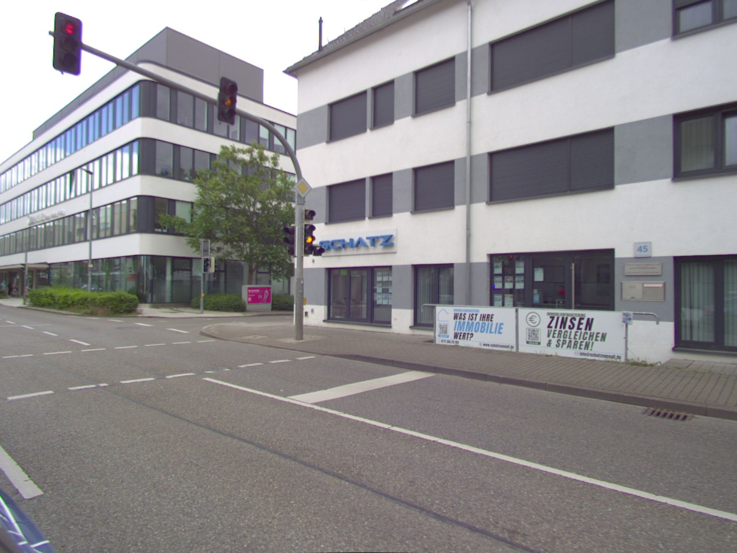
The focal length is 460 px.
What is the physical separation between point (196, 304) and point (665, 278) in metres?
28.0

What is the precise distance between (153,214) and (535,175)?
85.8ft

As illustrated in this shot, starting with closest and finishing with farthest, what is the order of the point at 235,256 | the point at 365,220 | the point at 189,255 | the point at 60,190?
the point at 365,220, the point at 189,255, the point at 235,256, the point at 60,190

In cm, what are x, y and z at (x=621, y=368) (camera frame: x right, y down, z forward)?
(463, 165, 843)

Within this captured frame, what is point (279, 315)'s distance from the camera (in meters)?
31.3

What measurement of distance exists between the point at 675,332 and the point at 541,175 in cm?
434

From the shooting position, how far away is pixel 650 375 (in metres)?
7.98

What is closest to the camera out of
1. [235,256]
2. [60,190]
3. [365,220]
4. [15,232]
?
[365,220]

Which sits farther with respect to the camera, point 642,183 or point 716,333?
point 642,183

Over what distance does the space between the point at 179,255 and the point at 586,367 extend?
2804 cm

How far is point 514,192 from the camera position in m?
11.3

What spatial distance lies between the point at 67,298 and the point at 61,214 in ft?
54.1

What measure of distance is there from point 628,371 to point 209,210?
28.0 meters

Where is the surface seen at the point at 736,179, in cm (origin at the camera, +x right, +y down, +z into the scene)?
(666, -170, 833)

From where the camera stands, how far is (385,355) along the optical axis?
1037 cm

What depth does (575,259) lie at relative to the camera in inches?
406

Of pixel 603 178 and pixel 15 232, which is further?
pixel 15 232

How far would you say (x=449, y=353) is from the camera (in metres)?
10.7

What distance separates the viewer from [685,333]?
8.98m

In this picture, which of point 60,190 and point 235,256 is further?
point 60,190

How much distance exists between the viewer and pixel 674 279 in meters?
8.96

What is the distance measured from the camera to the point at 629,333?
8409 millimetres

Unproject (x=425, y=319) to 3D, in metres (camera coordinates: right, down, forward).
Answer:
(1.64, 1.18, 13.18)
